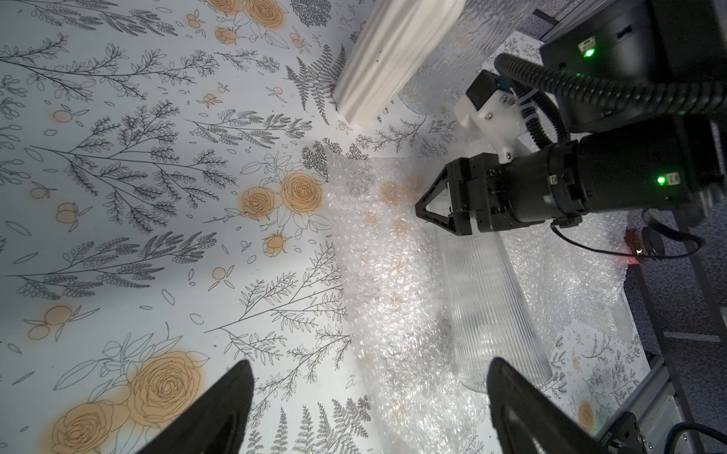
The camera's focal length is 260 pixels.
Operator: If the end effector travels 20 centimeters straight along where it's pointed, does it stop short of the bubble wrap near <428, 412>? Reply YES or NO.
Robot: NO.
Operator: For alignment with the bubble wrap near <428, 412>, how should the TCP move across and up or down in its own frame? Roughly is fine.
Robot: Right 6 centimeters, then down 19 centimeters.
